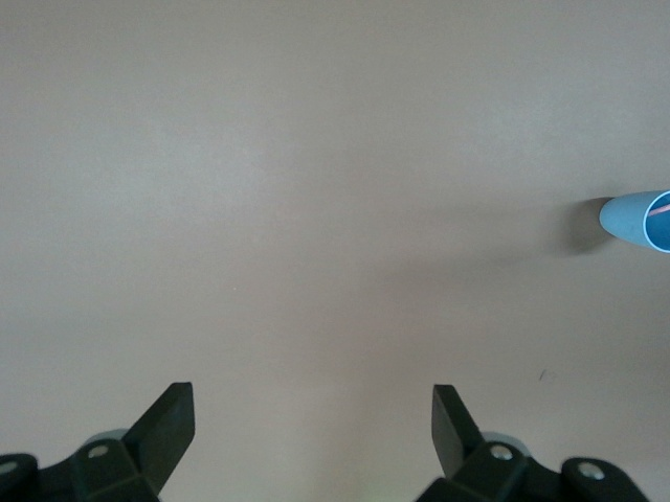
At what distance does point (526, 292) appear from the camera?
61.6cm

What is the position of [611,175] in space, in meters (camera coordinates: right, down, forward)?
(0.401, -0.118, 0.589)

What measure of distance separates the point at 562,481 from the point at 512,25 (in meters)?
0.617

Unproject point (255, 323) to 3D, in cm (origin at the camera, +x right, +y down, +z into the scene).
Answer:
(-12.5, 10.4, 61.9)

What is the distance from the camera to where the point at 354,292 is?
2.010ft

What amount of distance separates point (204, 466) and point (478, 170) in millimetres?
634

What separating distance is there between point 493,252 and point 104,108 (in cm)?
59.8

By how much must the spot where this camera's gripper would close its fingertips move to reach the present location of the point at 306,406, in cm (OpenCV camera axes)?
(-4.1, 17.7, 47.8)

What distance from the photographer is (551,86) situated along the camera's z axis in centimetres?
56.7

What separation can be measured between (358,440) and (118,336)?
411mm

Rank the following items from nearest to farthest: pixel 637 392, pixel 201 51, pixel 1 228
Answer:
pixel 201 51 → pixel 1 228 → pixel 637 392

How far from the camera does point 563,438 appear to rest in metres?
0.658

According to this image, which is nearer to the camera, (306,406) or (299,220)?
(299,220)

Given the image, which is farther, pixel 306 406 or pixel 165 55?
pixel 306 406

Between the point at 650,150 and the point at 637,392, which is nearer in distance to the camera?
the point at 650,150

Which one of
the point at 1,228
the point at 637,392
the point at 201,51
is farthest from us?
the point at 637,392

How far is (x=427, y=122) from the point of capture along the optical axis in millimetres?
574

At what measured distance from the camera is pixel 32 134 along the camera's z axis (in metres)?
0.569

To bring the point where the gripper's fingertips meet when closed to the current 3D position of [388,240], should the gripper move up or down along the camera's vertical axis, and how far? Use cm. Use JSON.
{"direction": "up", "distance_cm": 8.5}

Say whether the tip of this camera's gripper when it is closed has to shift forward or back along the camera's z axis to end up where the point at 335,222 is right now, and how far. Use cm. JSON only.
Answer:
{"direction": "forward", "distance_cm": 43.1}

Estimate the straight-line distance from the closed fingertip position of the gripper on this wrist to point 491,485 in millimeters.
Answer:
85

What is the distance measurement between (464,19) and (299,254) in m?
0.399

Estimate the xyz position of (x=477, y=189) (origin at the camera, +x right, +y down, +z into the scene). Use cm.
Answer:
(20.3, -9.6, 59.0)

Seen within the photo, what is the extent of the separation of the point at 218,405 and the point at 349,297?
27.1cm

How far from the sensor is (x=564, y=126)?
577 mm

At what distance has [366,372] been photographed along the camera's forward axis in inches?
24.97

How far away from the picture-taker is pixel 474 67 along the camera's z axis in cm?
56.2
